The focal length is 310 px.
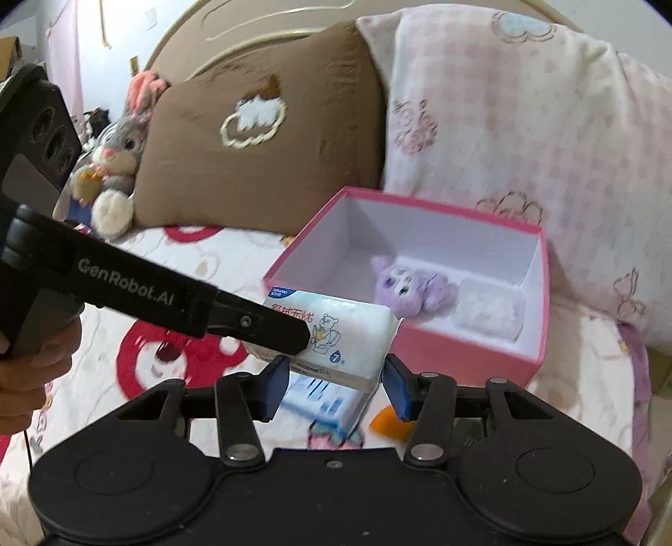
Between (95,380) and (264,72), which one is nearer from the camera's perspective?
(95,380)

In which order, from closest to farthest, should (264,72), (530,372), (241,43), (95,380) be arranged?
1. (530,372)
2. (95,380)
3. (264,72)
4. (241,43)

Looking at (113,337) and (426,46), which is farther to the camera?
(113,337)

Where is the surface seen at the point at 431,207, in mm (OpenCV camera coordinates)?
(129, -109, 390)

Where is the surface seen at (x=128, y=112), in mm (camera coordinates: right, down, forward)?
(-580, -505, 643)

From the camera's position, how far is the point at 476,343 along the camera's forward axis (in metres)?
0.234

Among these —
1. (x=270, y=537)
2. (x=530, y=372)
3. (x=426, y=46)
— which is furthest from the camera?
(x=426, y=46)

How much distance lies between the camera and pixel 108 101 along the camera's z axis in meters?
0.986

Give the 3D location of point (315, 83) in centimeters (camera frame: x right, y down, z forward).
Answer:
(-2.6, -29.8, 38.1)

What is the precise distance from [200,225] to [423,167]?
1.536 feet

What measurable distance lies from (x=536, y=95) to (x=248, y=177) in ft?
1.467

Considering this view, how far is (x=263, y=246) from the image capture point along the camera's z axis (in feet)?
1.760

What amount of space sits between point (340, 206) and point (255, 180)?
0.162m

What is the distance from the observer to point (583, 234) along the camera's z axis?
0.303 metres

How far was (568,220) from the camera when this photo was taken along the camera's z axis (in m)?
0.309

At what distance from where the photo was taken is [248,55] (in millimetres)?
458

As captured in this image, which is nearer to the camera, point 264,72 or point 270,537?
point 270,537

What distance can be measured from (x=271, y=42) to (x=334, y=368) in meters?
0.614

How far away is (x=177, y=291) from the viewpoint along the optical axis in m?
0.090

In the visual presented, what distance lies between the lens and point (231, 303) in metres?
0.114

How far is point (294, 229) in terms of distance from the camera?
52.5cm

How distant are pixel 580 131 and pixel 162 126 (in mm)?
784

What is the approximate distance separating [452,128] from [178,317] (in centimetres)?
37.1
